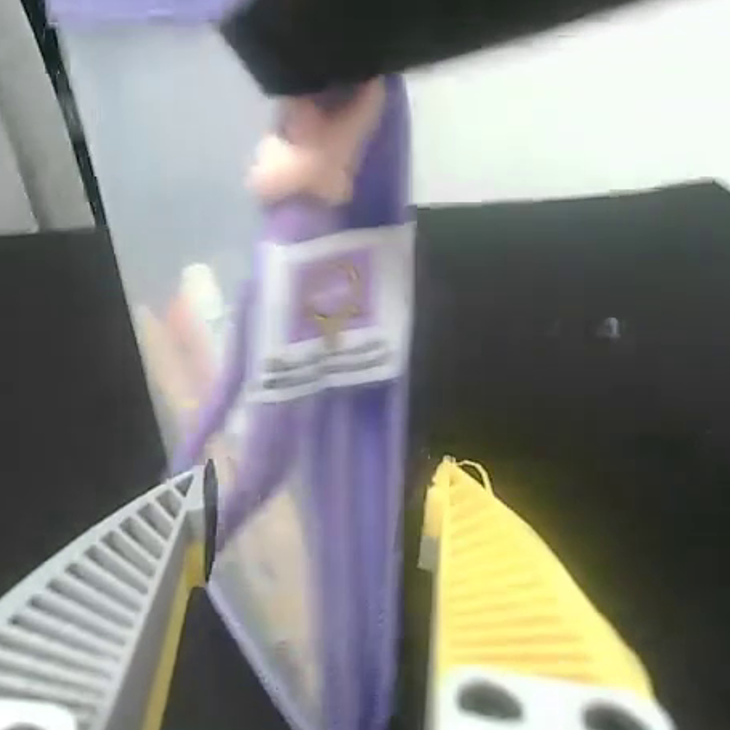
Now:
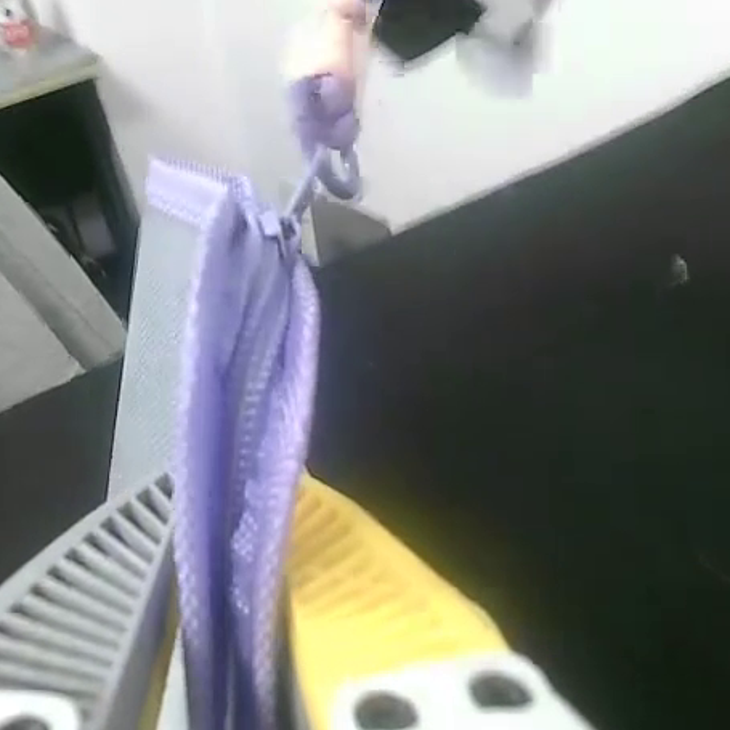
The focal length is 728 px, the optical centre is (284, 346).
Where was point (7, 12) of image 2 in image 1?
out of view
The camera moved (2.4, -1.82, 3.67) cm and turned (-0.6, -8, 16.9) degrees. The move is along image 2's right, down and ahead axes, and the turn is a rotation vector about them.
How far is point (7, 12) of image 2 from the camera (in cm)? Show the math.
Same point in image 1: out of view, so can't triangulate
Depth ≈ 150.6 cm
